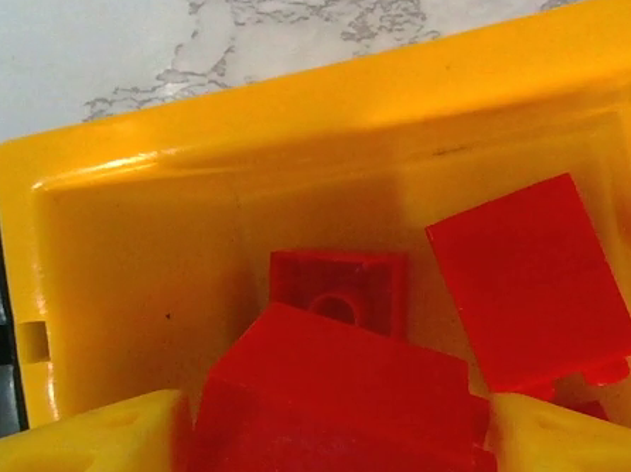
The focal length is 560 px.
the red lego at 334,443 fingertip range	1.3 centimetres
